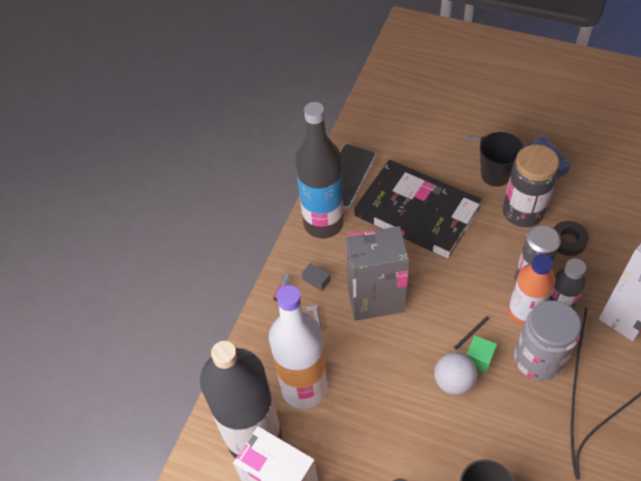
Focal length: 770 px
Operator: What's the camera depth reading for the bottle seen at (570, 283)?
[A] 0.5 ft
[B] 4.0 ft
[C] 1.0 ft
[D] 2.0 ft
Robot: B
Operator: How far into the scene is the spot at (274, 427), counting from the camera?
[A] 1.8 ft
[B] 7.8 ft
[C] 16.3 ft
[D] 3.7 ft
Robot: D
Operator: Length of the straight line joining the cube seen at (481, 353) and the spot at (391, 344)?
[A] 0.5 ft
[B] 0.2 ft
Robot: A
Operator: At what distance from the camera does the cube seen at (481, 353) appear?
[A] 2.5 ft
[B] 4.1 ft
Robot: B
Operator: closest to cam between the spot at (173, 46) and the spot at (553, 342)?
[A] the spot at (553, 342)
[B] the spot at (173, 46)
Robot: A
Operator: Please give distance of the spot at (516, 349) from the bottle seen at (570, 283).
[A] 0.4 ft
[B] 0.9 ft
[C] 2.0 ft
Robot: A
Operator: I need to know which is nearer the camera, the spot at (44, 85) or the spot at (391, 344).
[A] the spot at (391, 344)
[B] the spot at (44, 85)
Robot: A
